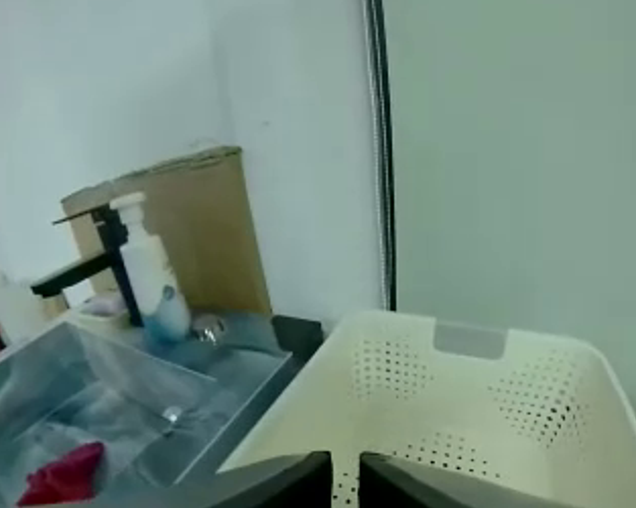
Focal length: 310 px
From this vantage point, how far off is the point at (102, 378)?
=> The distance from the camera to the point at (102, 378) is 480 millimeters.
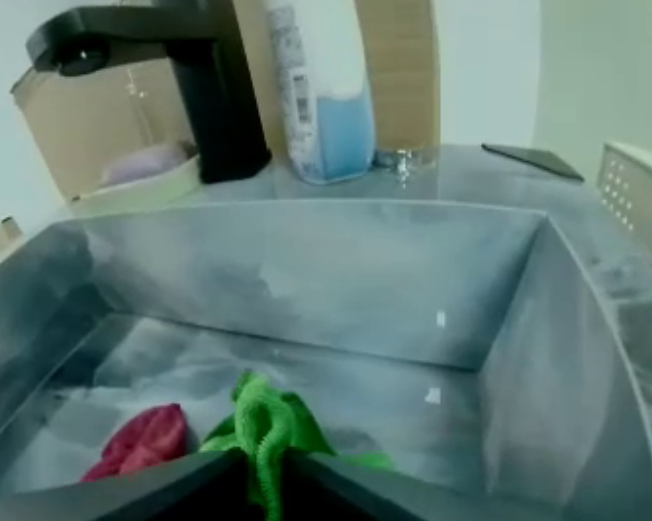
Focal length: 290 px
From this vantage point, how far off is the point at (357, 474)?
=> The distance from the camera to the point at (357, 474) is 77 millimeters.
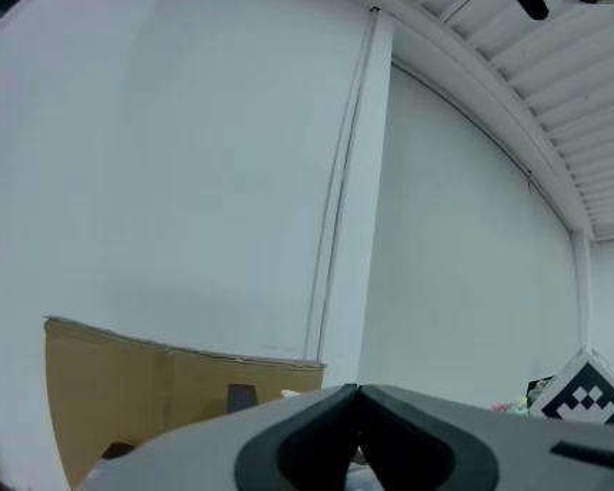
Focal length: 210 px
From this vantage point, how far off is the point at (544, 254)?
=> The distance from the camera to the point at (544, 254) is 1246 millimeters.
